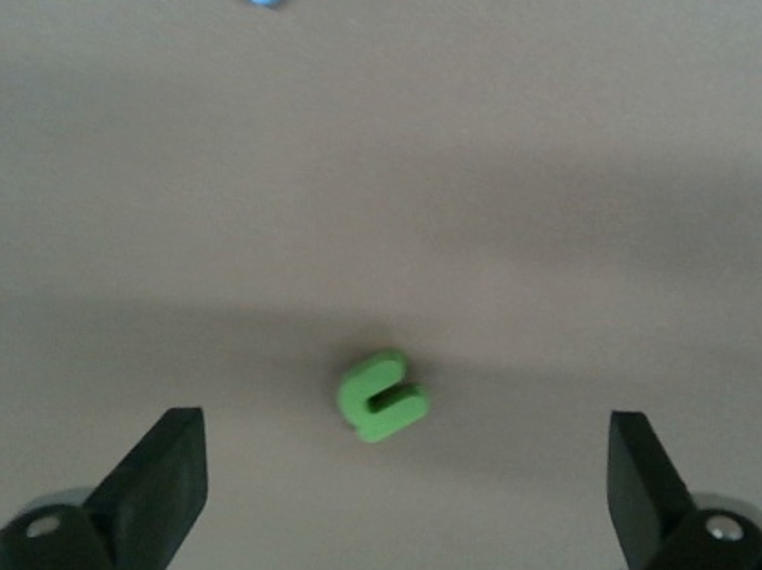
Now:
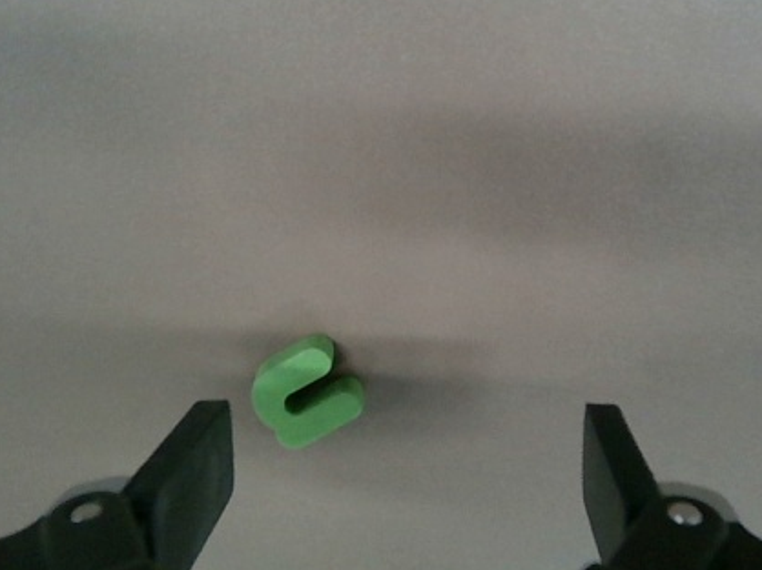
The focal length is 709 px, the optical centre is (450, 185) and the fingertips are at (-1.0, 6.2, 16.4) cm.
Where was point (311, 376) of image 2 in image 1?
[387, 382]
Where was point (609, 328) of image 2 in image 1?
[630, 343]
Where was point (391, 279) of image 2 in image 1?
[453, 303]
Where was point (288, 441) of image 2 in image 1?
[367, 436]
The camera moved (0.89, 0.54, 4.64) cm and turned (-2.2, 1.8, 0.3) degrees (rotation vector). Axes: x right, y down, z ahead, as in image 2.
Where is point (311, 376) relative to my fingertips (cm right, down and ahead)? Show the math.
In image 1: (387, 382)
Lens distortion: small
Without the rotation = (387, 382) rotated by (2.2, -1.8, -0.3) degrees = (366, 354)
Parallax in x = 366 - 311 = 55 px
Pixels from centre = 366 - 450 = -84 px
Depth = (focal length · move right - pixels from centre · move ahead) / parallax = (709 · 0.89 - (-84) · 4.64) / 55 = (631.01 - (-389.76)) / 55 = 1020.77 / 55 = 18.6 cm
Right of the camera = (x - centre x) · depth / focal length = (311 - 450) · 18.6 / 709 = -3.6 cm
Down from the camera = (y - centre y) · depth / focal length = (376 - 185) · 18.6 / 709 = 5.0 cm
Offset = (right, down, depth) - fingertips = (-3.6, 5.0, 18.6) - (-1.0, 6.2, 16.4) = (-2.6, -1.2, 2.2) cm
Is that point where the fingertips would close? no
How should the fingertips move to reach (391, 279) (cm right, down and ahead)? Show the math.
In image 1: (453, 303)
Lens distortion: small
Without the rotation = (453, 303) rotated by (2.2, -1.8, -0.3) degrees = (431, 275)
Parallax in x = 431 - 391 = 40 px
Pixels from centre = 431 - 450 = -19 px
Depth = (focal length · move right - pixels from centre · move ahead) / parallax = (709 · 0.89 - (-19) · 4.64) / 40 = (631.01 - (-88.16)) / 40 = 719.17 / 40 = 18.0 cm
Right of the camera = (x - centre x) · depth / focal length = (391 - 450) · 18.0 / 709 = -1.5 cm
Down from the camera = (y - centre y) · depth / focal length = (279 - 185) · 18.0 / 709 = 2.4 cm
Offset = (right, down, depth) - fingertips = (-1.5, 2.4, 18.0) - (-1.0, 6.2, 16.4) = (-0.5, -3.8, 1.6) cm
Is that point where the fingertips would close? no
